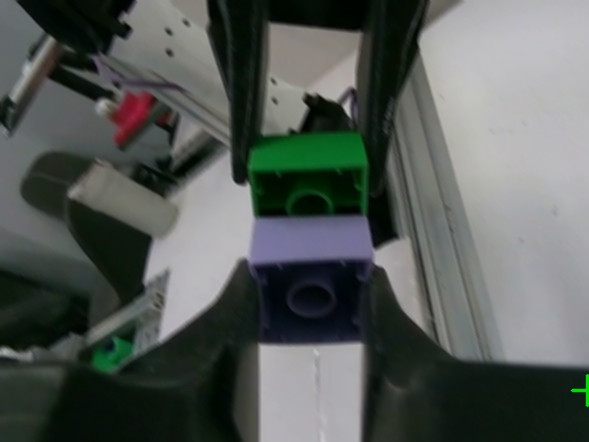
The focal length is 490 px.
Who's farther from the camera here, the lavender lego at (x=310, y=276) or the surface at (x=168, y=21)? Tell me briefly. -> The surface at (x=168, y=21) is the farther one.
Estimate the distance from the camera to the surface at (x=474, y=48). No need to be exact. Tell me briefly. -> Depth: 61 cm.
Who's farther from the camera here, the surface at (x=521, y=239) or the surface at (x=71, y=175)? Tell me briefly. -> The surface at (x=71, y=175) is deeper.
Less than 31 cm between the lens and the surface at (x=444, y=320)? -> no
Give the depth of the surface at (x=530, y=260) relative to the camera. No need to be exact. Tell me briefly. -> The surface at (x=530, y=260) sits about 42 cm away.
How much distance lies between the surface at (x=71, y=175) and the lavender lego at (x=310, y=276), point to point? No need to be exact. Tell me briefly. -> 288 cm or so.
